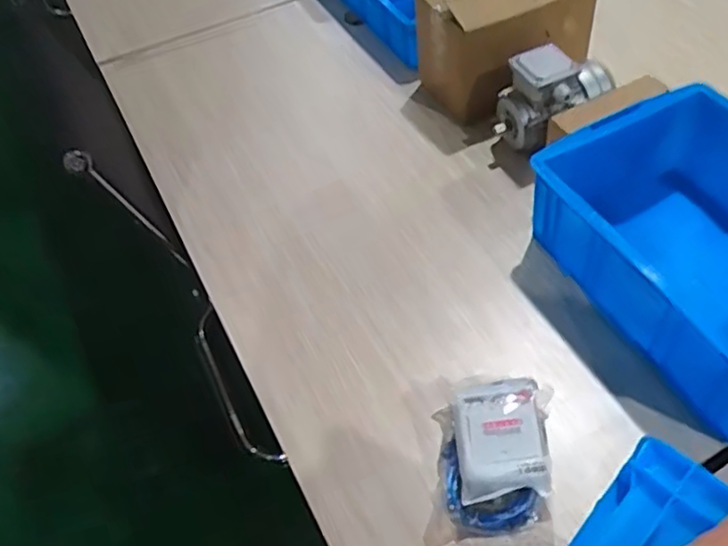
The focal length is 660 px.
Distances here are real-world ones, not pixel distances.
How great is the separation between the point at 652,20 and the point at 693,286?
0.661m

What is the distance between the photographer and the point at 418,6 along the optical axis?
3.827 feet

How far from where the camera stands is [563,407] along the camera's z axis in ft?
2.580

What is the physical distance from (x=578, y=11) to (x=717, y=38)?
345 millimetres

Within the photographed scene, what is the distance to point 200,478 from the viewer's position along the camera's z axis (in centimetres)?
211.4

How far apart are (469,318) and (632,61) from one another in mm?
706

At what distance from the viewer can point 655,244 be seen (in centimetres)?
92.6

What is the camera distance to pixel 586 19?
1.109m

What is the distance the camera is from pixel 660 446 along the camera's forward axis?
0.407m

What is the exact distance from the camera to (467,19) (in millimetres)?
1051

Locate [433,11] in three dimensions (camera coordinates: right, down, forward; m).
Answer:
(0.123, -0.458, 1.137)

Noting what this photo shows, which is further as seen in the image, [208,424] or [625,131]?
[208,424]

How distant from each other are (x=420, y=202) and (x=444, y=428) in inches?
18.18

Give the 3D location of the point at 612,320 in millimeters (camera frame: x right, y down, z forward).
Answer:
(334, 64, 846)

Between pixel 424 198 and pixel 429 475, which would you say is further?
pixel 424 198

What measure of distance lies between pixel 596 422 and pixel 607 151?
0.375 meters

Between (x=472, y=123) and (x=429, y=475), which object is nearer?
(x=429, y=475)

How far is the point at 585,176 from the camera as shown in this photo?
2.967ft

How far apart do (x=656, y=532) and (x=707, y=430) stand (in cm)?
41.4

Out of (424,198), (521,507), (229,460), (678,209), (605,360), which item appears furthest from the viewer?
(229,460)

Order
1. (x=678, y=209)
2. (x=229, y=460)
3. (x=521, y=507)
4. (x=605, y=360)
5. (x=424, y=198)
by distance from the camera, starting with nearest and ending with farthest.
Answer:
(x=521, y=507), (x=605, y=360), (x=678, y=209), (x=424, y=198), (x=229, y=460)

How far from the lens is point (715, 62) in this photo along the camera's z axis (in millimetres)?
1222

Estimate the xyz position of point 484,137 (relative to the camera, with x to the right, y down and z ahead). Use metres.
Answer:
(0.208, -0.230, 1.099)
